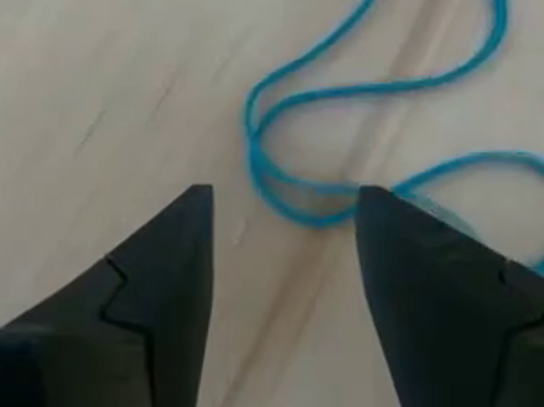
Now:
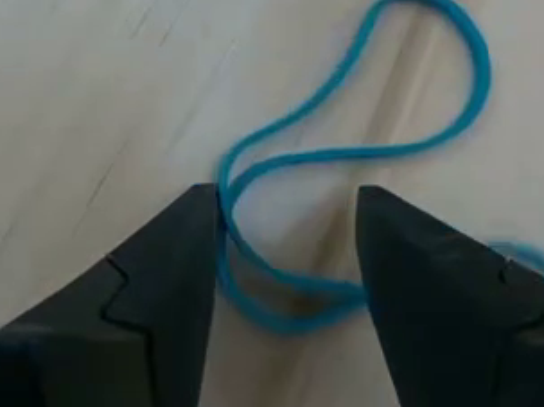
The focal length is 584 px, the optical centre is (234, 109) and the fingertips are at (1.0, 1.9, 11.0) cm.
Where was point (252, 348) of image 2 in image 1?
[278, 241]
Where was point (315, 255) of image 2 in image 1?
[338, 169]
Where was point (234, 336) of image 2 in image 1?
[259, 234]
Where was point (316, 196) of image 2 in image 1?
[340, 122]
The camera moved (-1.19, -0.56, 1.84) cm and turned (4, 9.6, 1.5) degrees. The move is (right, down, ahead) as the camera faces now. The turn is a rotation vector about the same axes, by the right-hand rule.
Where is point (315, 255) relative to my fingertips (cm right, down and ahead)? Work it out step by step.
Same point in image 1: (338, 169)
Lens distortion: small
With the camera's turn undone = (338, 169) rotated by (-4, -9.6, -1.5) degrees = (242, 208)
Disparity in x = 242 - 315 = -73 px
Pixels from centre = 242 - 234 = 8 px
Depth = (focal length * move right - pixels from centre * move ahead) / disparity = (584 * (-1.19) - 8 * 1.84) / (-73) = (-694.96 - 14.72) / (-73) = -709.68 / (-73) = 9.7 cm
Right of the camera = (x - centre x) * depth / focal length = (315 - 234) * 9.7 / 584 = 1.3 cm
Down from the camera = (y - centre y) * depth / focal length = (255 - 109) * 9.7 / 584 = 2.4 cm
Offset = (right, down, depth) - fingertips = (1.3, 2.4, 9.7) - (1.0, 1.9, 11.0) = (0.3, 0.5, -1.3) cm
Would the fingertips close on that exact spot? yes
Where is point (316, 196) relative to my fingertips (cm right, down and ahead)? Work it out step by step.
Same point in image 1: (340, 122)
Lens distortion: small
With the camera's turn undone = (340, 122) rotated by (-4, -9.6, -1.5) degrees = (242, 161)
Disparity in x = 242 - 316 = -74 px
Pixels from centre = 242 - 234 = 8 px
Depth = (focal length * move right - pixels from centre * move ahead) / disparity = (584 * (-1.19) - 8 * 1.84) / (-74) = (-694.96 - 14.72) / (-74) = -709.68 / (-74) = 9.6 cm
Right of the camera = (x - centre x) * depth / focal length = (316 - 234) * 9.6 / 584 = 1.3 cm
Down from the camera = (y - centre y) * depth / focal length = (196 - 109) * 9.6 / 584 = 1.4 cm
Offset = (right, down, depth) - fingertips = (1.3, 1.4, 9.6) - (1.0, 1.9, 11.0) = (0.3, -0.5, -1.4) cm
Would the fingertips close on that exact spot? yes
